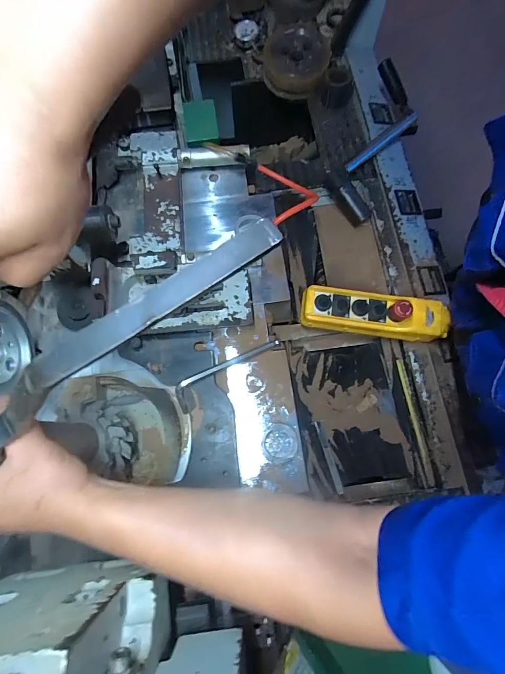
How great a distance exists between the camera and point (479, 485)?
516mm

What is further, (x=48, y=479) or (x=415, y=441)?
(x=415, y=441)

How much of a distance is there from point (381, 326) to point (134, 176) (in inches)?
19.85

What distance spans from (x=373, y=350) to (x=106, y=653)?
1.715ft

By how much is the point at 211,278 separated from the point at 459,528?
0.234 metres

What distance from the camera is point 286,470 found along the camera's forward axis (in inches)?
19.29

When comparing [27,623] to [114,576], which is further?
[114,576]

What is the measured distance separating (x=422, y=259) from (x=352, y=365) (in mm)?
230

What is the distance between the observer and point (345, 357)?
610 millimetres

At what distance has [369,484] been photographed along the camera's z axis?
551mm

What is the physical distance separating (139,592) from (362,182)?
2.358 ft

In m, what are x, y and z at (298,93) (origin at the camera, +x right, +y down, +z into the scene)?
(0.098, -0.520, 0.729)

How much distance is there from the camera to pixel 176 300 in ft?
0.817

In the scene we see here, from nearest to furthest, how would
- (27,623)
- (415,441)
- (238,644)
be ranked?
(27,623), (238,644), (415,441)

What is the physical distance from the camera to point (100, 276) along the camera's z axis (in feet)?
1.465

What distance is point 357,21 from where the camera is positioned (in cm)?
68.8

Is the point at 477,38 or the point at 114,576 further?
the point at 477,38

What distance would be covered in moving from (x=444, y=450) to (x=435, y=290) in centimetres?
26.9

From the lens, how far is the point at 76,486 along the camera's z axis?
29.0 centimetres

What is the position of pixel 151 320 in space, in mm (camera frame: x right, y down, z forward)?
(-73, -12, 245)

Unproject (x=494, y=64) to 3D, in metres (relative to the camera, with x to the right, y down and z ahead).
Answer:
(0.526, -0.592, 0.742)

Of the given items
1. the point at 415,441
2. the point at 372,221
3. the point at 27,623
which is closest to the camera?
the point at 27,623

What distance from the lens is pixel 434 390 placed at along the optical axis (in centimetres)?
56.0
